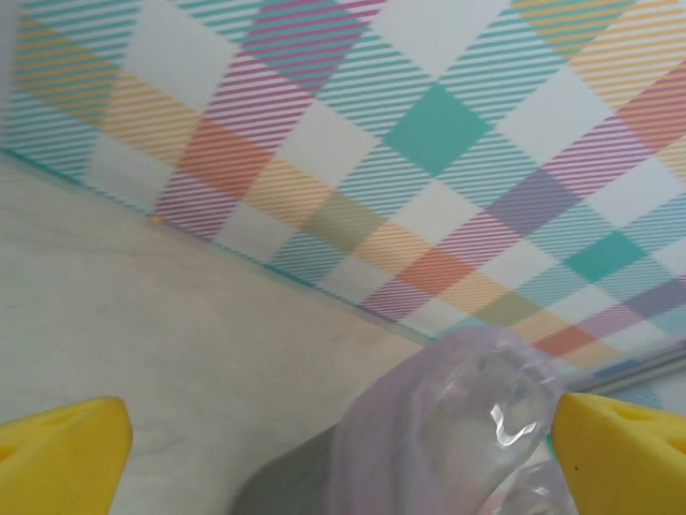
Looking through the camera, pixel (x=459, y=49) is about 0.39 meters away.
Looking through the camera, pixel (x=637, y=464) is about 0.07 meters away.
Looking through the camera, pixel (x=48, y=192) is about 0.48 meters away.
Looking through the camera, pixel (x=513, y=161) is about 0.49 meters away.
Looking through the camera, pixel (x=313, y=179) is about 0.51 meters away.
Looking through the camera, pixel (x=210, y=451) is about 0.43 meters away.
